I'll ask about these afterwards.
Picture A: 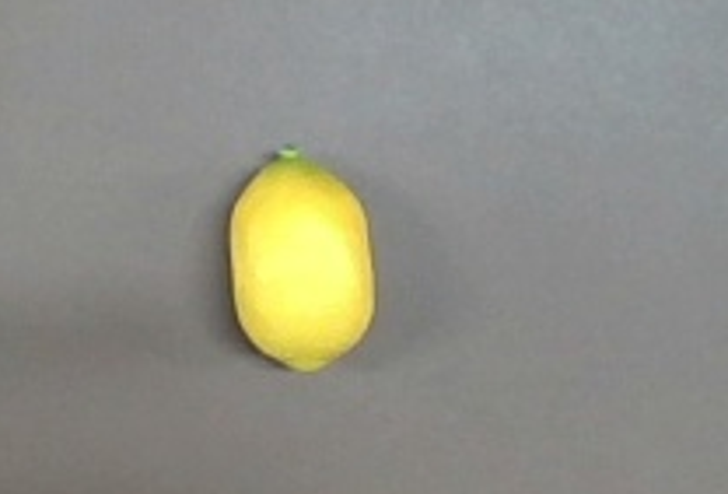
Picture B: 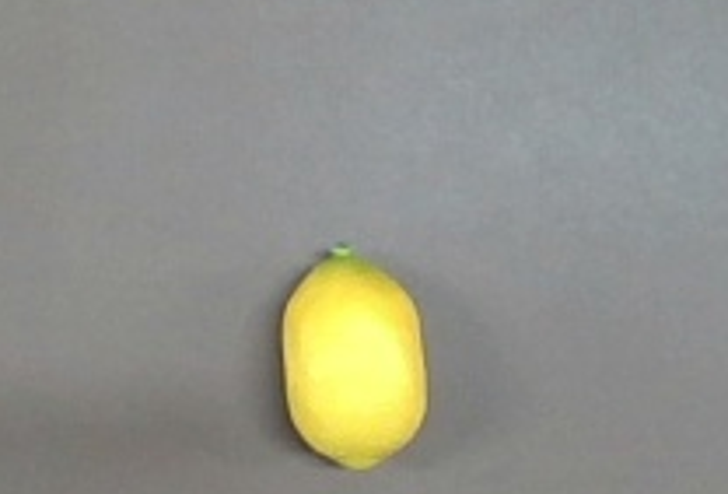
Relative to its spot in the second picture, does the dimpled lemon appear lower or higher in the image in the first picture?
higher
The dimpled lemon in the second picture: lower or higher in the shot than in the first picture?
lower
